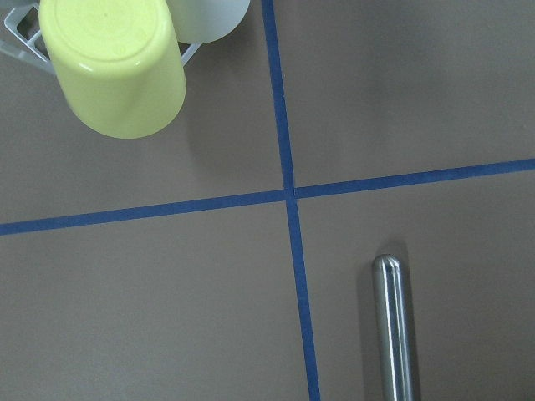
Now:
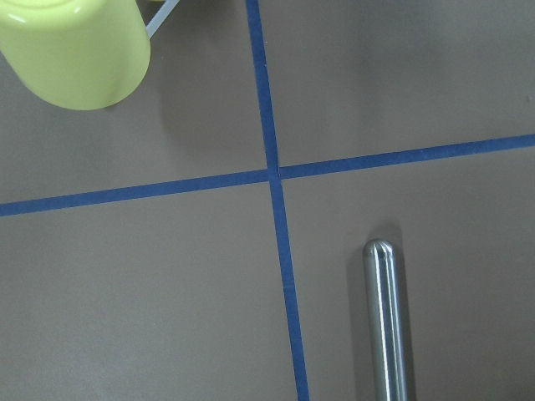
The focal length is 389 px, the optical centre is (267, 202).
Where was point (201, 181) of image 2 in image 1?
[223, 200]
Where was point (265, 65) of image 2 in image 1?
[283, 96]
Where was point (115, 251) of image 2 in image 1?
[143, 264]
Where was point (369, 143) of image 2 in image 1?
[377, 166]
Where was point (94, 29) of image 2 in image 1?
[149, 76]
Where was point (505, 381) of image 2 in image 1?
[505, 389]
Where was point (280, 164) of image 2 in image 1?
[296, 185]
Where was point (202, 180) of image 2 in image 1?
[224, 199]
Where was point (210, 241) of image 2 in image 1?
[230, 255]
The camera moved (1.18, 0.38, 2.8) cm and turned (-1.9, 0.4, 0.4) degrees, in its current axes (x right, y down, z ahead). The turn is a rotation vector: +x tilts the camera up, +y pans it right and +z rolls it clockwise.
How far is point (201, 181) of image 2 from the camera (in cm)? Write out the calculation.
Same point in image 1: (223, 200)
Lens distortion: small
With the camera's turn undone = (223, 200) rotated by (1.9, -0.4, -0.4) degrees = (220, 187)
Shift in x = 220 − 201 = 19 px
Pixels from centre = 220 − 267 = -47 px
Depth = (focal length × move right − pixels from centre × move ahead) ÷ shift = (389 × 1.18 − (-47) × 2.8) ÷ 19 = (459.02 − (-131.6)) ÷ 19 = 590.62 ÷ 19 = 31.1 cm
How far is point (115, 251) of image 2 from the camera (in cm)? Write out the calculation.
Same point in image 1: (143, 264)
Lens distortion: small
With the camera's turn undone = (143, 264) rotated by (1.9, -0.4, -0.4) degrees = (141, 252)
Shift in x = 141 − 115 = 26 px
Pixels from centre = 141 − 267 = -126 px
Depth = (focal length × move right − pixels from centre × move ahead) ÷ shift = (389 × 1.18 − (-126) × 2.8) ÷ 26 = (459.02 − (-352.8)) ÷ 26 = 811.82 ÷ 26 = 31.2 cm
